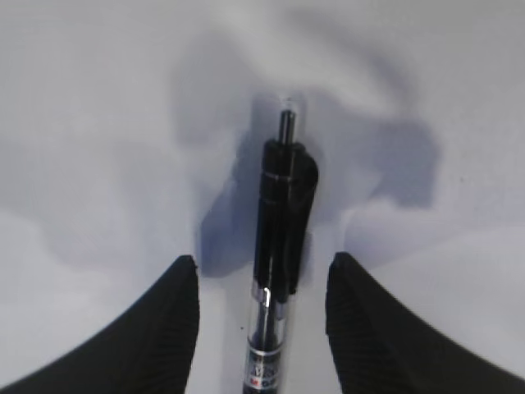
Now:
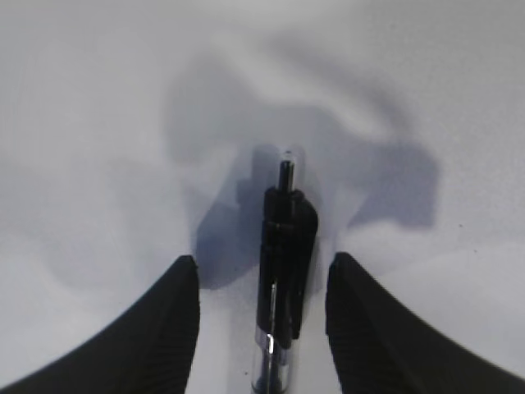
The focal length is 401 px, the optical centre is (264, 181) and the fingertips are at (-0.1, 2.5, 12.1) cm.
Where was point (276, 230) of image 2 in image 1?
[275, 182]
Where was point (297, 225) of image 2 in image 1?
[296, 176]
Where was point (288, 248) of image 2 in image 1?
[287, 200]
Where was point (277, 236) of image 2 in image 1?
[276, 189]
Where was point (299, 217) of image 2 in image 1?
[299, 169]
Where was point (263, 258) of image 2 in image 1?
[261, 211]
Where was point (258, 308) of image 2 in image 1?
[256, 260]
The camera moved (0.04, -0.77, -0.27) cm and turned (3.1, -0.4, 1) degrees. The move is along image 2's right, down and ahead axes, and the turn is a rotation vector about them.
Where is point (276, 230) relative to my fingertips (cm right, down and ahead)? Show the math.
Same point in image 1: (275, 182)
Lens distortion: small
Corrected for the turn = (275, 182) rotated by (-3.1, 0.4, -1) degrees = (278, 204)
Shift in y = 204 − 230 = -26 px
Pixels from centre = 204 − 181 = 23 px
Depth = (focal length × move down − pixels from centre × move ahead) ÷ shift = (401 × (-0.77) − 23 × (-0.27)) ÷ (-26) = (-308.77 − (-6.21)) ÷ (-26) = -302.56 ÷ (-26) = 11.6 cm
Right of the camera = (x − centre x) × depth ÷ focal length = (276 − 264) × 11.6 ÷ 401 = 0.3 cm
Down from the camera = (y − centre y) × depth ÷ focal length = (230 − 181) × 11.6 ÷ 401 = 1.4 cm
Offset = (right, down, depth) − fingertips = (0.3, 1.4, 11.6) − (-0.1, 2.5, 12.1) = (0.4, -1.1, -0.5) cm
Would closing now pinch that exact spot? maybe
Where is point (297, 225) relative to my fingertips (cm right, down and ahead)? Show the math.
Same point in image 1: (296, 176)
Lens distortion: small
Corrected for the turn = (296, 176) rotated by (-3.1, 0.4, -1) degrees = (299, 197)
Shift in y = 197 − 225 = -28 px
Pixels from centre = 197 − 181 = 16 px
Depth = (focal length × move down − pixels from centre × move ahead) ÷ shift = (401 × (-0.77) − 16 × (-0.27)) ÷ (-28) = (-308.77 − (-4.32)) ÷ (-28) = -304.45 ÷ (-28) = 10.9 cm
Right of the camera = (x − centre x) × depth ÷ focal length = (297 − 264) × 10.9 ÷ 401 = 0.9 cm
Down from the camera = (y − centre y) × depth ÷ focal length = (225 − 181) × 10.9 ÷ 401 = 1.2 cm
Offset = (right, down, depth) − fingertips = (0.9, 1.2, 10.9) − (-0.1, 2.5, 12.1) = (1.0, -1.3, -1.2) cm
Would closing now pinch that exact spot? maybe
